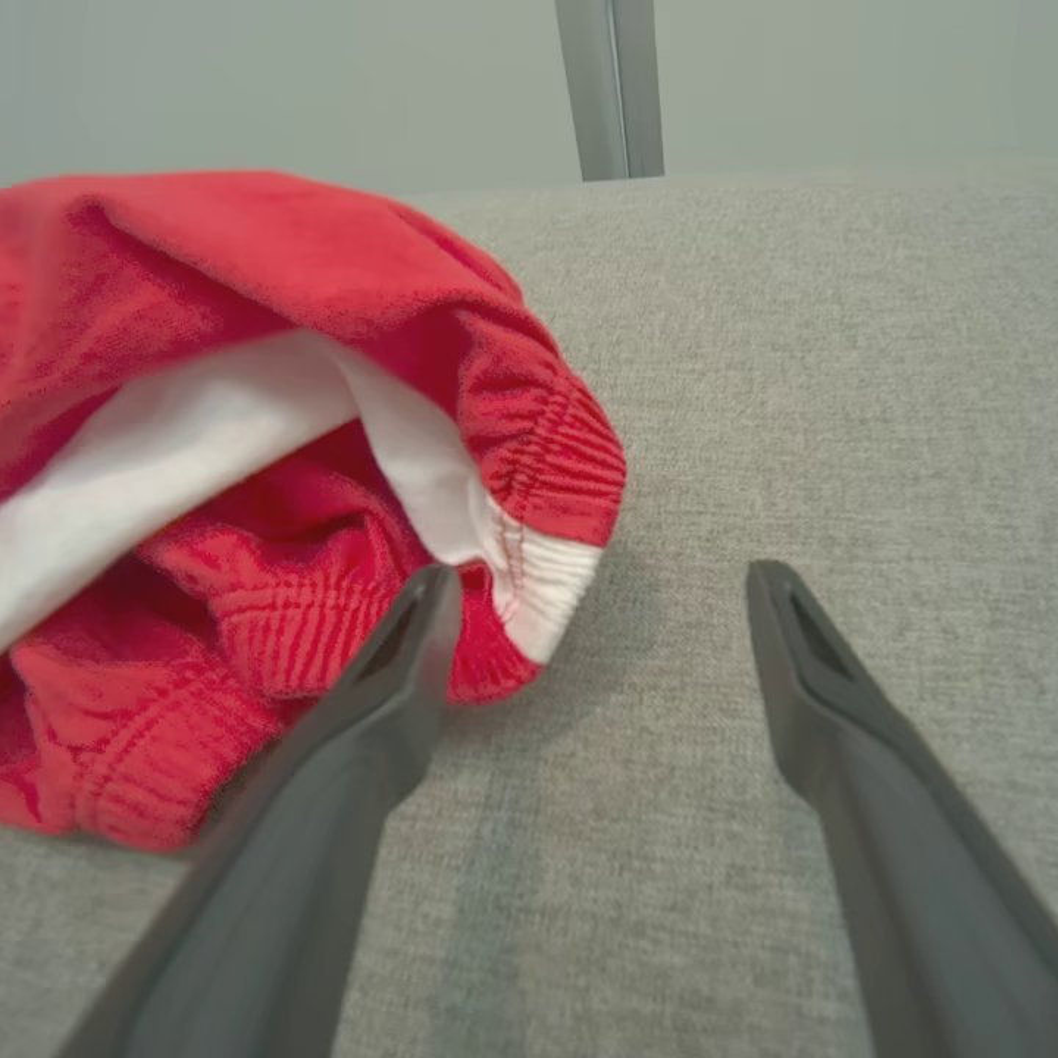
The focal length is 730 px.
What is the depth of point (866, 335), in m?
0.194
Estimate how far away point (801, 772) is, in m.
0.086
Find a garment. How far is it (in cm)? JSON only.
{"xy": [50, 497], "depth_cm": 11.5}
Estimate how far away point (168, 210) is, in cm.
10.0
